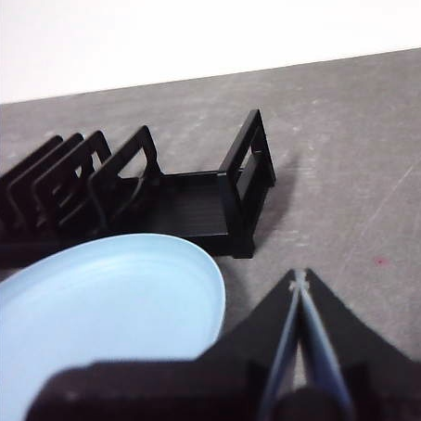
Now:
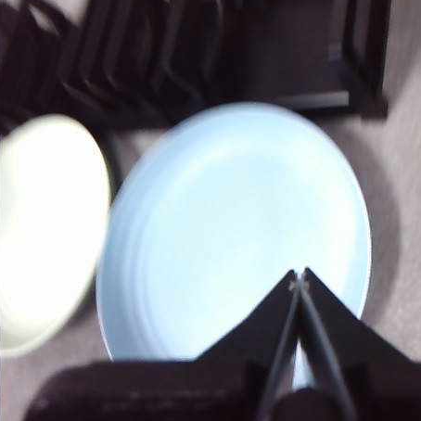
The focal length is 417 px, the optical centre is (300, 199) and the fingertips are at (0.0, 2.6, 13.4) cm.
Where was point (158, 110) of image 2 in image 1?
[57, 240]
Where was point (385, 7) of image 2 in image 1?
[260, 198]
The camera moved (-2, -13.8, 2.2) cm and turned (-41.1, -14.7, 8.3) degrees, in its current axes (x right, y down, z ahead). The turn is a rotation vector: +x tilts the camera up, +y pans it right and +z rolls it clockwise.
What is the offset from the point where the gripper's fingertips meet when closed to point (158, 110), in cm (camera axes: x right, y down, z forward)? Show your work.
In image 1: (57, 240)
Lens distortion: small
With the camera's turn undone = (57, 240) rotated by (41.1, 14.7, -8.3) degrees = (144, -50)
Shift in y = -50 - 110 = -160 px
Pixels from centre = -50 - 199 = -249 px
Depth = (focal length × move down - pixels from centre × move ahead) / shift = (417 × (-13.8) - (-249) × 2.2) / (-160) = (-5754.6 - (-547.8)) / (-160) = -5206.8 / (-160) = 32.5 cm
Right of the camera = (x - centre x) × depth / focal length = (158 - 300) × 32.5 / 417 = -11.1 cm
Down from the camera = (y - centre y) × depth / focal length = (110 - 199) × 32.5 / 417 = -6.9 cm
From the fingertips = (right, down, depth) - fingertips = (-11.1, -6.9, 32.5) - (0.0, 2.6, 13.4) = (-11.1, -9.5, 19.1) cm
Would closing now pinch that exact spot? no
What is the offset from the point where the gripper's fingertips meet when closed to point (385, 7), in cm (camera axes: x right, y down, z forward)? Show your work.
In image 1: (260, 198)
Lens distortion: small
With the camera's turn undone = (260, 198) rotated by (41.1, 14.7, -8.3) degrees = (350, -170)
Shift in y = -170 - 7 = -177 px
Pixels from centre = -170 - 199 = -369 px
Depth = (focal length × move down - pixels from centre × move ahead) / shift = (417 × (-13.8) - (-369) × 2.2) / (-177) = (-5754.6 - (-811.8)) / (-177) = -4942.8 / (-177) = 27.9 cm
Right of the camera ≈ 5.6 cm
Down from the camera ≈ -12.7 cm
From the fingertips = (right, down, depth) - fingertips = (5.6, -12.7, 27.9) - (0.0, 2.6, 13.4) = (5.6, -15.3, 14.5) cm
Would closing now pinch that exact spot? no
